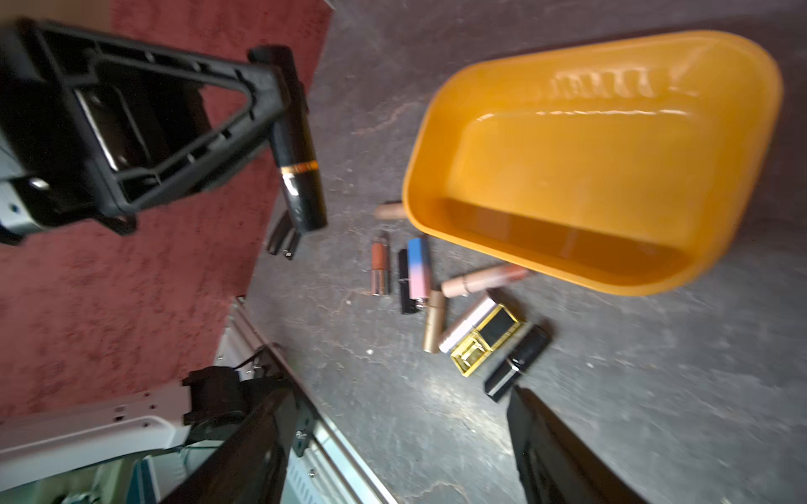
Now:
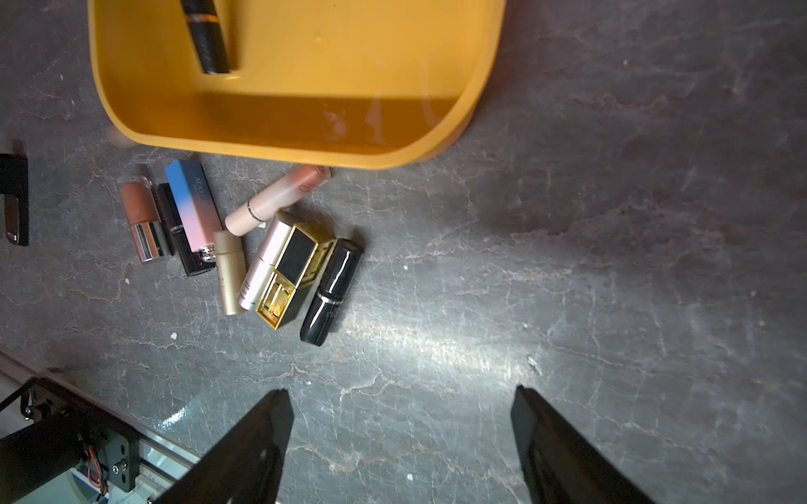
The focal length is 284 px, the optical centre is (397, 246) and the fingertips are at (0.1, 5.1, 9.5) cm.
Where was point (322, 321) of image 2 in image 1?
[505, 384]
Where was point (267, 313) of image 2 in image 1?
[459, 360]
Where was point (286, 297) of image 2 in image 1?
[479, 354]
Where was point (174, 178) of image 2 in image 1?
[412, 248]
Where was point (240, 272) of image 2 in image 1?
[441, 323]
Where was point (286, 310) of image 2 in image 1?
[478, 364]
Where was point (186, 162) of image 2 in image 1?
[421, 238]
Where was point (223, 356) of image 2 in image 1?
[404, 381]
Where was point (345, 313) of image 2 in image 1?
[521, 384]
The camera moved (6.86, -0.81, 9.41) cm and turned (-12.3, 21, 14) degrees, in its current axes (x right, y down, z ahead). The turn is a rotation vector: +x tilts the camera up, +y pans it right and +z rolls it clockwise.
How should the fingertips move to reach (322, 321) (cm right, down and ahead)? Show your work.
Same point in image 1: (505, 384)
Lens distortion: small
Corrected for the turn = (505, 384) rotated by (12.3, -21, -14) degrees = (412, 294)
Disparity in x = 412 − 322 = 90 px
Pixels from centre = 412 − 397 = 15 px
Depth = (focal length × move right − pixels from centre × move ahead) / disparity = (284 × 6.86 − 15 × 9.41) / 90 = (1948.24 − 141.15) / 90 = 1807.09 / 90 = 20.1 cm
Right of the camera ≈ -5.4 cm
Down from the camera ≈ 5.0 cm
From the fingertips = (right, down, depth) − fingertips = (-5.4, 5.0, 20.1) − (0.1, 5.1, 9.5) = (-5.5, -0.1, 10.6) cm
Is that point where the fingertips would close? no
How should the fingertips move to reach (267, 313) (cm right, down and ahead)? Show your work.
Same point in image 1: (459, 360)
Lens distortion: small
Corrected for the turn = (459, 360) rotated by (12.3, -21, -14) degrees = (370, 288)
Disparity in x = 370 − 267 = 103 px
Pixels from centre = 370 − 397 = -27 px
Depth = (focal length × move right − pixels from centre × move ahead) / disparity = (284 × 6.86 − (-27) × 9.41) / 103 = (1948.24 − (-254.07)) / 103 = 2202.31 / 103 = 21.4 cm
Right of the camera ≈ -9.9 cm
Down from the camera ≈ 4.7 cm
From the fingertips = (right, down, depth) − fingertips = (-9.9, 4.7, 21.4) − (0.1, 5.1, 9.5) = (-10.0, -0.4, 11.9) cm
Is that point where the fingertips would close? no
